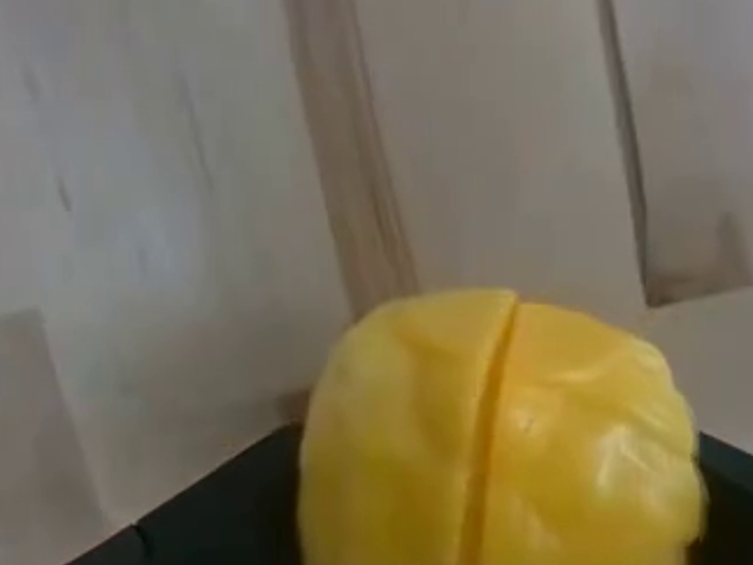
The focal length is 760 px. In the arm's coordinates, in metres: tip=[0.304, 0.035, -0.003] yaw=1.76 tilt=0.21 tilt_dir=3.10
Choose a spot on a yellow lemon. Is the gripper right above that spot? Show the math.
Yellow lemon: at (496, 521)
Where the gripper would land: (509, 459)
Gap right in the image: about -0.006 m
Gap up in the image: about 0.003 m
Image right, in the arm's axes = (cos(yaw), sin(yaw)) = (cos(1.76), sin(1.76)) = (-0.188, 0.982)
Image up, in the arm's axes = (-sin(yaw), cos(yaw)) = (-0.982, -0.188)
Move = gap right * image right + gap up * image up = -0.006 * (-0.188, 0.982) + 0.003 * (-0.982, -0.188) = (-0.002, -0.006) m
Goal = tip + move = (0.304, 0.035) + (-0.002, -0.006) = (0.302, 0.029) m
Distance to move = sqrt((-0.002)^2 + (-0.006)^2) = 0.006 m
Lined up (within 0.02 m)? 0.006 < 0.02, so yes
